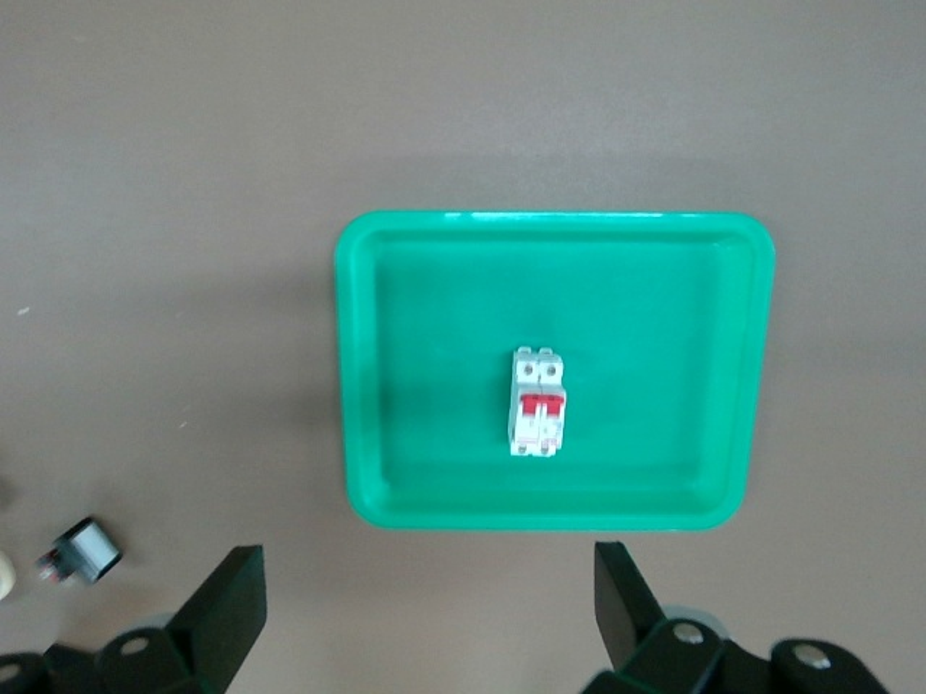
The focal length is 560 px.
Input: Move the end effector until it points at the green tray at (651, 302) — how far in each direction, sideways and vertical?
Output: Right: 6.4 inches, up: 2.5 inches
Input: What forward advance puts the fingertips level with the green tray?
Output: 11.7 inches
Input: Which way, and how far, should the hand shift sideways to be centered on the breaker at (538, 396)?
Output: Right: 2.6 inches
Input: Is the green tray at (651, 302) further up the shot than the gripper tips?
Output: Yes
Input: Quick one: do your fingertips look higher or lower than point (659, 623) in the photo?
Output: Higher
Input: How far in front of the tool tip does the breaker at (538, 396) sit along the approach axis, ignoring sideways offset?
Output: 9.5 inches
